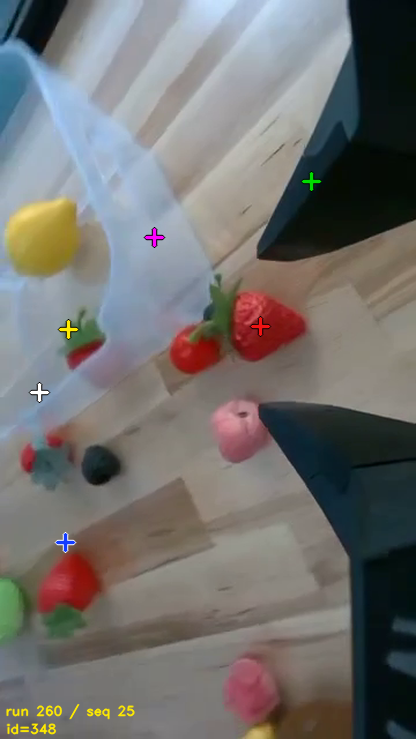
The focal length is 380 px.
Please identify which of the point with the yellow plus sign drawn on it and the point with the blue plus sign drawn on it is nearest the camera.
The point with the yellow plus sign drawn on it is the nearer one.

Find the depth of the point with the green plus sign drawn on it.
It's roughly 7.0 cm from the lens.

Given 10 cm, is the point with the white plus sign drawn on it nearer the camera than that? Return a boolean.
False

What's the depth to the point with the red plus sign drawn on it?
Somewhere near 16.8 cm.

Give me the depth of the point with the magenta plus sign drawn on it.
About 22.9 cm from the camera.

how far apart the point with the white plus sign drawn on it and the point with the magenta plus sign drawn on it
16.3 cm or so.

